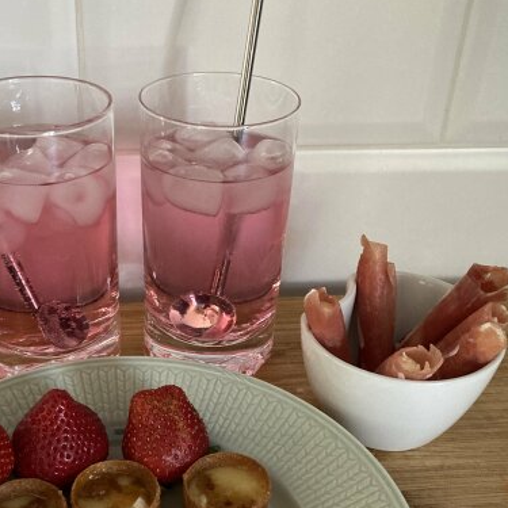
Please work out how wide the white ceramic bowl is.
3.1 in
Please work out how wide the rolled cured ham at (375, 304) is.
0.7 in
Please work out how wide the tall drinking glass at (216, 214) is.
2.6 in
What's the real length of the tall drinking glass at (216, 214), longest dimension?
5.3 in
